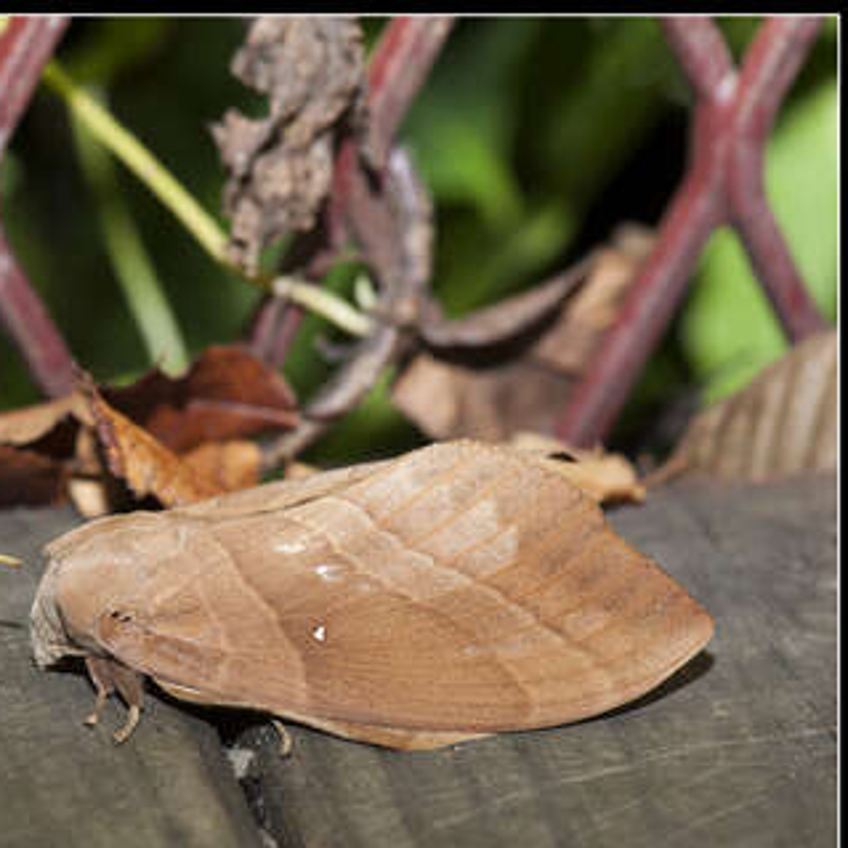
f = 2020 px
Query: What distance is the brown moth at pixel (373, 602) from the camera at?
Options: 0.144 m | 0.028 m | 0.084 m | 0.049 m
Result: 0.144 m
Query: How far away from the viewer does the spot at (567, 370) sit?
Options: 0.187 m | 0.024 m | 0.048 m | 0.094 m
Result: 0.187 m
Query: How far away does the spot at (309, 570) sit from the point where this was shot?
Options: 0.079 m | 0.145 m
Result: 0.145 m
Query: Identify the one closer to the camera: the spot at (804, 453) or the spot at (511, 631).
Options: the spot at (804, 453) | the spot at (511, 631)
Result: the spot at (511, 631)
Query: Distance, the brown moth at pixel (373, 602) to the spot at (511, 631)?
Result: 0.010 m.
Query: Now find how far the spot at (309, 570) is from the spot at (804, 453).
Options: 0.060 m | 0.038 m | 0.024 m | 0.016 m
Result: 0.060 m
